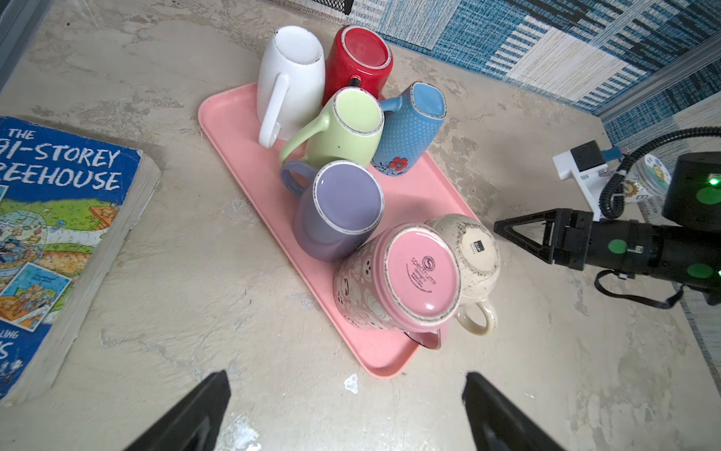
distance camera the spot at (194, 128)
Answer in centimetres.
about 30.9cm
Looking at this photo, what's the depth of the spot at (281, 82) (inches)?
about 10.3in
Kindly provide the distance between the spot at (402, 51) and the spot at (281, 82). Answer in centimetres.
about 33.9cm
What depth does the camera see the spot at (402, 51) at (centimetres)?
about 49.4cm
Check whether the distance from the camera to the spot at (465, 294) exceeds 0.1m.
yes
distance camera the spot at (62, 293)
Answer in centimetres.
about 19.5cm
